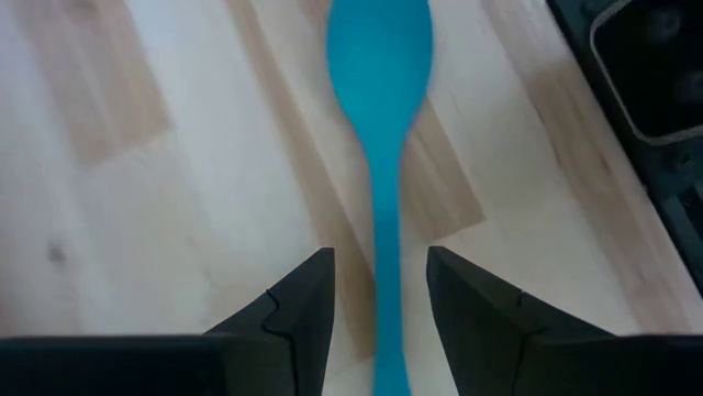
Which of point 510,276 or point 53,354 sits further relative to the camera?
point 510,276

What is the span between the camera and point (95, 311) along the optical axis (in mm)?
123

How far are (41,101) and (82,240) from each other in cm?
5.5

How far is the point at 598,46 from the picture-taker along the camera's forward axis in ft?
0.380

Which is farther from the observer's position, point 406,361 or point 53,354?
point 406,361

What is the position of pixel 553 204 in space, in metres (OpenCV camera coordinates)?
(0.070, 0.001, 0.125)

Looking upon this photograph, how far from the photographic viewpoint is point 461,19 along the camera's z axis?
0.433 feet

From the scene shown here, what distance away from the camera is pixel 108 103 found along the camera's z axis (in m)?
0.130

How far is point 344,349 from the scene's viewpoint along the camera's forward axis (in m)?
0.121

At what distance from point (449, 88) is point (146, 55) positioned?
0.113 m

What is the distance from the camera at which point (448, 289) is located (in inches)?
3.45

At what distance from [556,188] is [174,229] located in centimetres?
13.6

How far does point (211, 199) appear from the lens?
0.413ft

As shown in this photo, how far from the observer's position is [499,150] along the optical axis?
0.417 ft

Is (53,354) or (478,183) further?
(478,183)

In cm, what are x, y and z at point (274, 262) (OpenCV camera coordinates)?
(-2.8, 2.1, 12.4)

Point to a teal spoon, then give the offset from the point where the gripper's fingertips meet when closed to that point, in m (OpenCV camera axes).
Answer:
[379, 66], offset (-0.001, -0.064, 0.010)

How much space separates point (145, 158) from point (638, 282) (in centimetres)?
18.0
